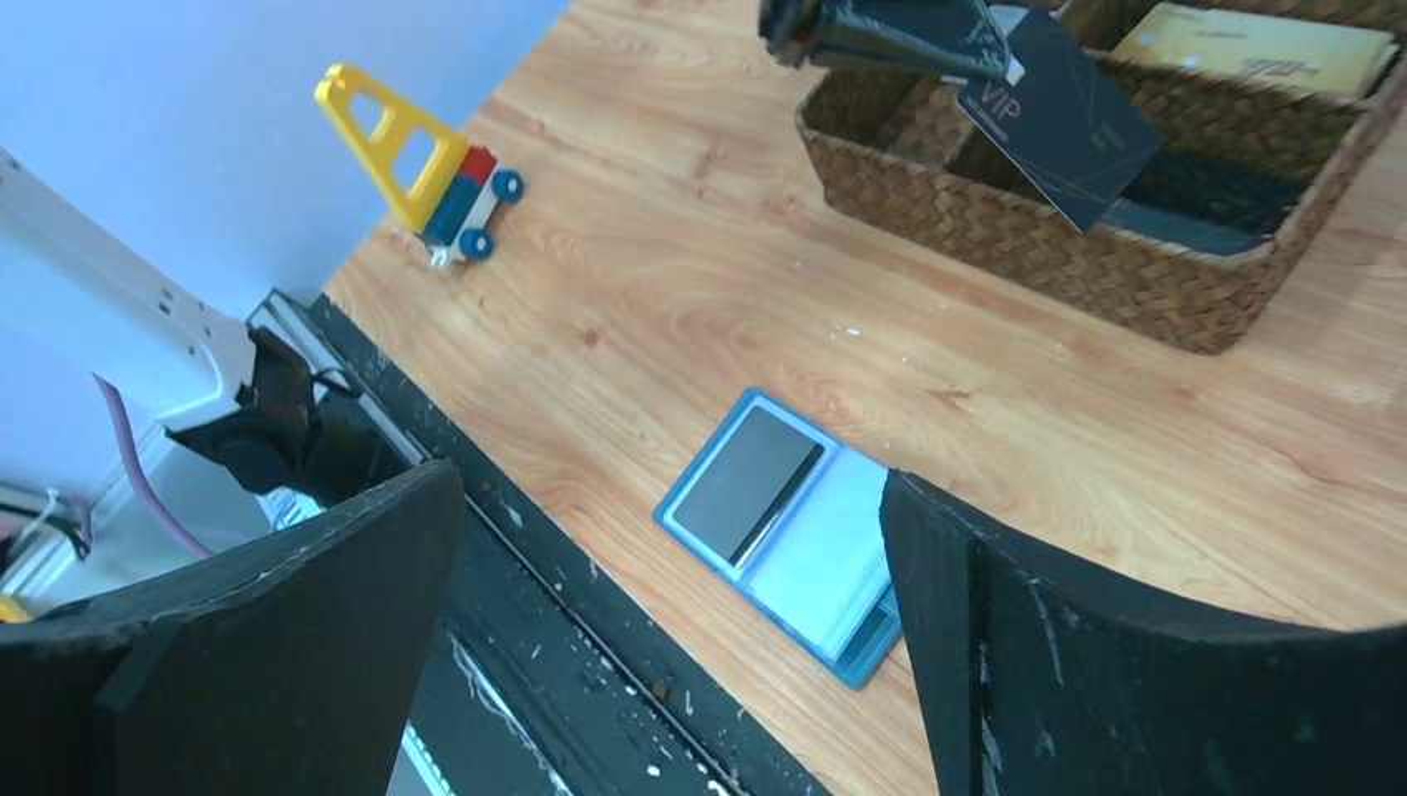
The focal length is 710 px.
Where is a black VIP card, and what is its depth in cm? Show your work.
Position in the image: (1057, 120)
Endpoints: (1014, 164), (1104, 76)
Span in pixels = √((1104 − 1014)² + (164 − 76)²) = 126 px
Actual span ≈ 5.2 cm
Depth = focal length × actual span ÷ span in pixels = 710 × 5.2 ÷ 126 = 29.3 cm
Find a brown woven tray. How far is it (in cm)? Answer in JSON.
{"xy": [916, 174], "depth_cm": 38.6}
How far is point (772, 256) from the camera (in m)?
0.497
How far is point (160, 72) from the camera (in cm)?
60.8
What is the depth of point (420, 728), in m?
0.442
